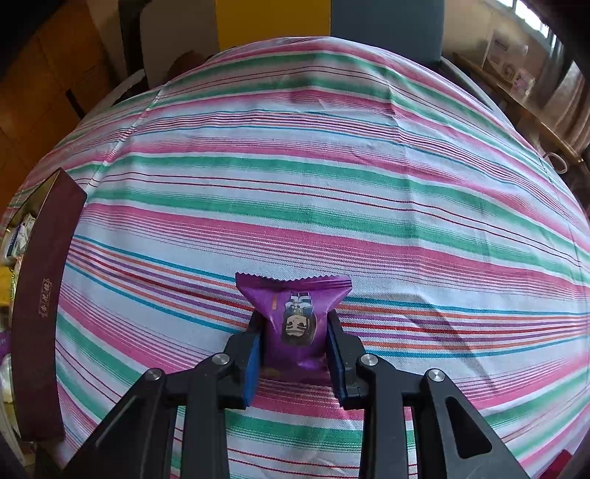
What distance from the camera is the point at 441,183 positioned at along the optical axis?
162 mm

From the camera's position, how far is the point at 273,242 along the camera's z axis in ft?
0.478

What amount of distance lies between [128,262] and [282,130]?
178 mm

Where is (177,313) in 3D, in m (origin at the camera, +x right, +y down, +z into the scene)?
(-0.073, 0.036, 0.127)

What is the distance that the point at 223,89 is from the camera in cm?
23.0

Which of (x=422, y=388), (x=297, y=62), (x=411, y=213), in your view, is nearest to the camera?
(x=422, y=388)

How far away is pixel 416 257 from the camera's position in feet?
0.447

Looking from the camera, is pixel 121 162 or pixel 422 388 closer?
pixel 422 388

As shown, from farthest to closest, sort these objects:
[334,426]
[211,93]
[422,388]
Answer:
[211,93], [334,426], [422,388]

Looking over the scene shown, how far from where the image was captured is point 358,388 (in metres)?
0.069

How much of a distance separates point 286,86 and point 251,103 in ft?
0.157

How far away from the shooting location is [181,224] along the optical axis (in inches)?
6.04

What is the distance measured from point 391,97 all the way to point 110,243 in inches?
13.00

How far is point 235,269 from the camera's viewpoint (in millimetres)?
139

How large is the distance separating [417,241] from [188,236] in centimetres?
16.1

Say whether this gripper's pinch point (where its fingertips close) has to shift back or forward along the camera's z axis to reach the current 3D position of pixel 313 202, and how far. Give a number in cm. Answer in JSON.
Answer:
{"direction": "forward", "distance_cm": 2.8}

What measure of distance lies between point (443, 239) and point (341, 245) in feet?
0.262

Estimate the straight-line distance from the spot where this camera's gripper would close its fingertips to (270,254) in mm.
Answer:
43

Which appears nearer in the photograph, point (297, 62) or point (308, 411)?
point (308, 411)

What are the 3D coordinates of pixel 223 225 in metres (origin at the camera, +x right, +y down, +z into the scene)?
(-0.049, -0.022, 0.152)

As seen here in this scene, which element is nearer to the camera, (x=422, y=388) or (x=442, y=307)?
(x=422, y=388)

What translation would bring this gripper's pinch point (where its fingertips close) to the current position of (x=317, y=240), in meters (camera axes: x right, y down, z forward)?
(0.014, -0.047, 0.016)

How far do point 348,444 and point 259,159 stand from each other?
213 mm

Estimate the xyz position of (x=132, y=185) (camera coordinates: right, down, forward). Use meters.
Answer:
(-0.157, -0.071, 0.173)

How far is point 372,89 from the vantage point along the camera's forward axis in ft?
0.657

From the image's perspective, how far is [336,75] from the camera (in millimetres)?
200

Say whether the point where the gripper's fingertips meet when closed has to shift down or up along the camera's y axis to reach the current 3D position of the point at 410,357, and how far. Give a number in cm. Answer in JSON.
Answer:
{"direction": "down", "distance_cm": 2.2}
